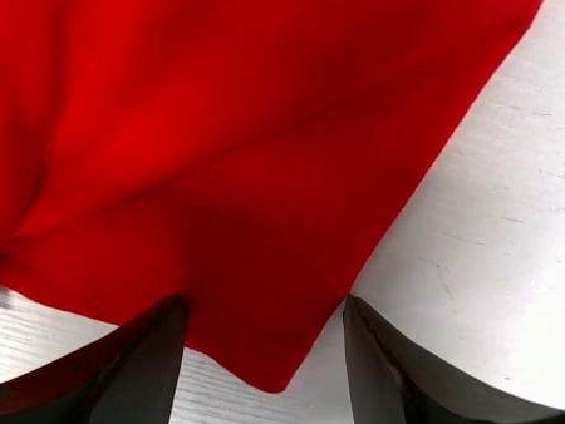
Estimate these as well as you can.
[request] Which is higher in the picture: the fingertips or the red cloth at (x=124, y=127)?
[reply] In the picture, the red cloth at (x=124, y=127) appears higher than the fingertips.
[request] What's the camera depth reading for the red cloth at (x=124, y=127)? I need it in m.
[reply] Looks like 0.118 metres.
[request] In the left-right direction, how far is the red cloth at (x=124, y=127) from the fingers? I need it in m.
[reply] About 0.033 metres to the left, I think.
